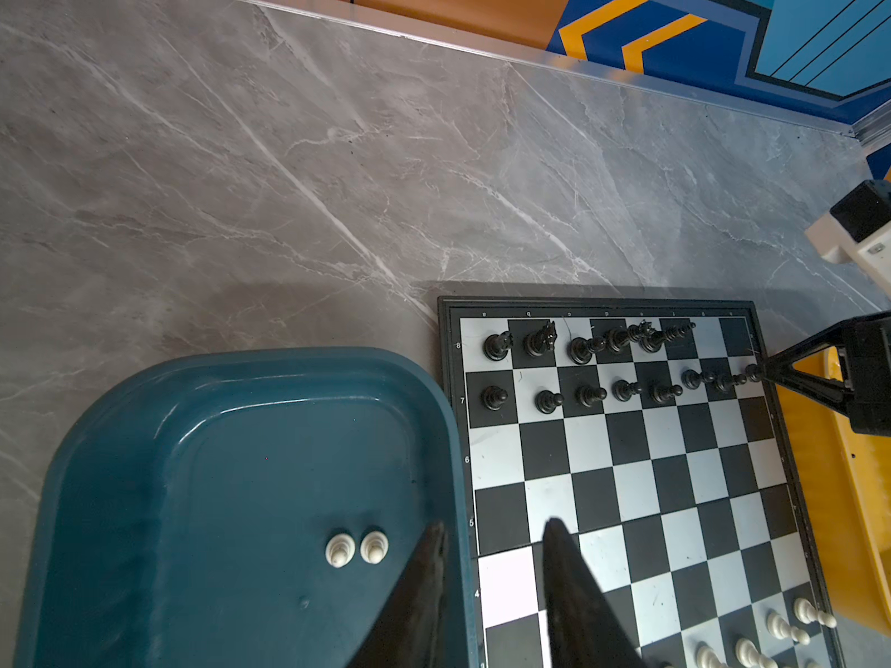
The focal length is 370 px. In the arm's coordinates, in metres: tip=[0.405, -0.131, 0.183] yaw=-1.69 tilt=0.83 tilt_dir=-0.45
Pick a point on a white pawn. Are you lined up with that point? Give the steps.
White pawn: at (808, 613)
Where the gripper would land, going straight down: (407, 489)
Offset right in the picture ≈ 0.314 m
Offset up in the picture ≈ -0.093 m
Picture right, in the arm's axes = (cos(yaw), sin(yaw)) = (cos(-1.69), sin(-1.69)) = (-0.119, -0.993)
Picture up, in the arm's axes = (-sin(yaw), cos(yaw)) = (0.993, -0.119)
Move = offset right × picture right + offset up × picture up = 0.314 × (-0.119, -0.993) + (-0.093) × (0.993, -0.119) = (-0.130, -0.301) m
New position = tip + move = (0.405, -0.131) + (-0.130, -0.301) = (0.275, -0.432) m
Length of the move = √((-0.130)² + (-0.301)²) = 0.328 m
Lined up (within 0.02 m)? 0.328 ≥ 0.02, so no
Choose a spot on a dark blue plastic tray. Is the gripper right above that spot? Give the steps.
Dark blue plastic tray: at (236, 455)
Where the gripper would land, going straight down: (407, 489)
Offset right in the picture ≈ -0.098 m
Offset up in the picture ≈ 0.019 m
Picture right, in the arm's axes = (cos(yaw), sin(yaw)) = (cos(-1.69), sin(-1.69)) = (-0.119, -0.993)
Picture up, in the arm's axes = (-sin(yaw), cos(yaw)) = (0.993, -0.119)
Move = offset right × picture right + offset up × picture up = -0.098 × (-0.119, -0.993) + 0.019 × (0.993, -0.119) = (0.031, 0.095) m
New position = tip + move = (0.405, -0.131) + (0.031, 0.095) = (0.436, -0.036) m
Length of the move = √(0.031² + 0.095²) = 0.100 m
Lined up (within 0.02 m)? 0.100 ≥ 0.02, so no
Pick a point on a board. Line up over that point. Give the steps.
Board: at (671, 485)
Where the gripper would land, going straight down: (407, 489)
Offset right in the picture ≈ 0.199 m
Offset up in the picture ≈ -0.002 m
Picture right, in the arm's axes = (cos(yaw), sin(yaw)) = (cos(-1.69), sin(-1.69)) = (-0.119, -0.993)
Picture up, in the arm's axes = (-sin(yaw), cos(yaw)) = (0.993, -0.119)
Move = offset right × picture right + offset up × picture up = 0.199 × (-0.119, -0.993) + (-0.002) × (0.993, -0.119) = (-0.026, -0.197) m
New position = tip + move = (0.405, -0.131) + (-0.026, -0.197) = (0.379, -0.328) m
Length of the move = √((-0.026)² + (-0.197)²) = 0.199 m
Lined up before the move (within 0.02 m)? 0.199 ≥ 0.02, so no
